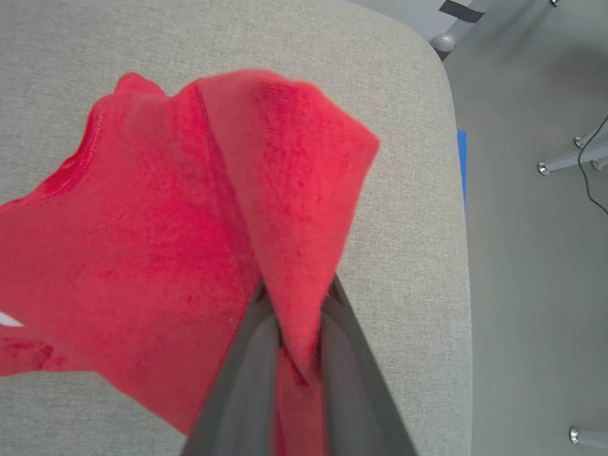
Camera-to-floor at column 566, row 304 range? 1006 millimeters
Camera distance of the spot at pixel column 501, row 185? 1053 millimeters
Tell which is farther away: the spot at pixel column 297, row 50 or the spot at pixel column 517, row 134. the spot at pixel column 517, row 134
I'd like to know how much farther the spot at pixel column 498, row 125 is than the spot at pixel column 446, row 338 from where the camera is. 865 millimeters
How much deeper does the spot at pixel column 534, row 36 sit in the image than the spot at pixel column 144, row 430? 1104 millimeters
